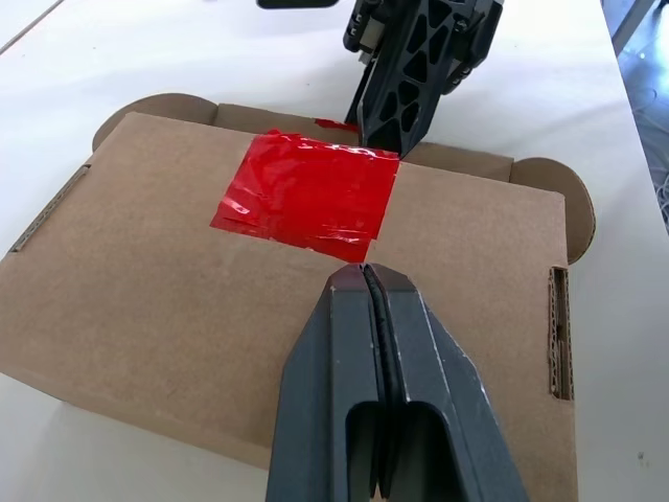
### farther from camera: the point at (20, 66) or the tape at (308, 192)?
Probably the point at (20, 66).

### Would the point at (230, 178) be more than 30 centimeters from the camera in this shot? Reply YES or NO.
NO

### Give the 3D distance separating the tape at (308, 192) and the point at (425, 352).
My estimate is 6.8 centimeters.

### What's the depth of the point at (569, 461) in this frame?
7.9 centimeters or so.

